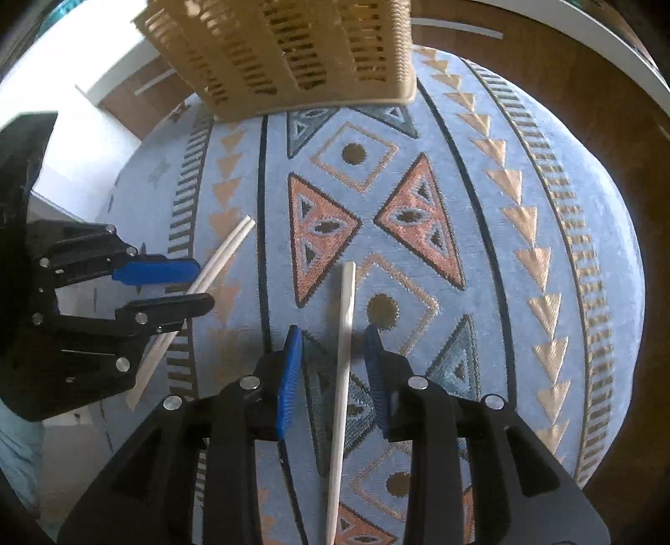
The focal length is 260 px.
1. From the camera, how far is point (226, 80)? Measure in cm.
Approximately 14.7 cm.
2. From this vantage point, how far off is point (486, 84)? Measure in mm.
Approximately 147 mm.
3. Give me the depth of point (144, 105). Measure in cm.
Approximately 33.6 cm.
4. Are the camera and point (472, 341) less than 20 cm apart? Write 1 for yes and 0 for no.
1
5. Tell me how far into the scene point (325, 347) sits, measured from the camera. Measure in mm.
Approximately 131 mm.
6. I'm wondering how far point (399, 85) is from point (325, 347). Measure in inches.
Approximately 7.0 in.
